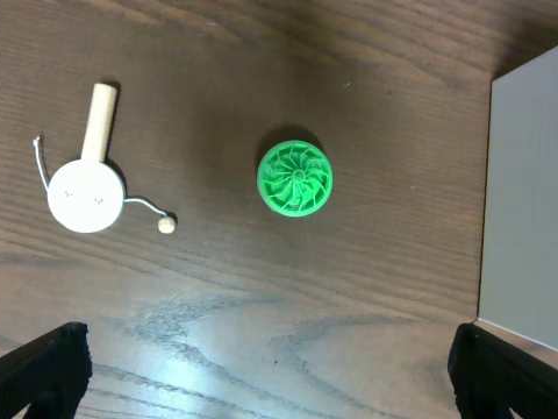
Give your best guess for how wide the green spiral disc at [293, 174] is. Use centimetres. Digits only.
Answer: 5.1
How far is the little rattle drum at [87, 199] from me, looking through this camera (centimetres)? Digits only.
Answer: 25.9
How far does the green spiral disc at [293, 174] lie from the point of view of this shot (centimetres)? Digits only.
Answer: 25.2
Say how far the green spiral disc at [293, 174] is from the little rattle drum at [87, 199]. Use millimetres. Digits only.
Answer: 142
